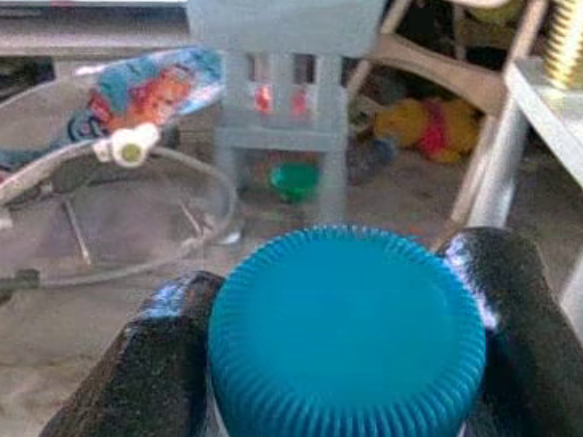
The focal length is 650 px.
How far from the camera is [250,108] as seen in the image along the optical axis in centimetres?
130.9

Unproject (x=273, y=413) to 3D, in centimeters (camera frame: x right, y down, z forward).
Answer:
(-0.2, 2.0, 6.7)

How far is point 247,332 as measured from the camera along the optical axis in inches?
2.82

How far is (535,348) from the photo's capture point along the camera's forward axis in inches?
2.61

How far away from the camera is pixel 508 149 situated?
122.6cm

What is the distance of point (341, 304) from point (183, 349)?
0.018 m

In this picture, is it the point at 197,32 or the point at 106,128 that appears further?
the point at 106,128

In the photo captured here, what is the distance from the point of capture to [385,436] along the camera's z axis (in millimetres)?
64

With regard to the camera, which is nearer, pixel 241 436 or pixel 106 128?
pixel 241 436

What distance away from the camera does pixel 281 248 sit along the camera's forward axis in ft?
0.270

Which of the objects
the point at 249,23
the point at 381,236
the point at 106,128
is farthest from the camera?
the point at 106,128

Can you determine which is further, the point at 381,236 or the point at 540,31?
the point at 540,31

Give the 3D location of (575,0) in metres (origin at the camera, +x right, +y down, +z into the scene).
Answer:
(0.440, -0.336, 1.038)

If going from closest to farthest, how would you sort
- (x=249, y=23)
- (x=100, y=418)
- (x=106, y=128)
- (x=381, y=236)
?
(x=100, y=418) < (x=381, y=236) < (x=249, y=23) < (x=106, y=128)

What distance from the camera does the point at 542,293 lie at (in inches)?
2.98

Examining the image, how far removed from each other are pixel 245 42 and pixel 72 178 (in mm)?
422

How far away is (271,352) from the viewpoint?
0.228ft

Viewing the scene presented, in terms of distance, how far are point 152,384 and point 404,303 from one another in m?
0.029

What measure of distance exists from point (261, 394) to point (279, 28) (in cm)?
117.7

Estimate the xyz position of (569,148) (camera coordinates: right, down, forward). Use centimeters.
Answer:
(38.8, -9.7, 92.5)

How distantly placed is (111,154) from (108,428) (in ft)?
3.934

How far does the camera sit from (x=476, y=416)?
7.4 cm
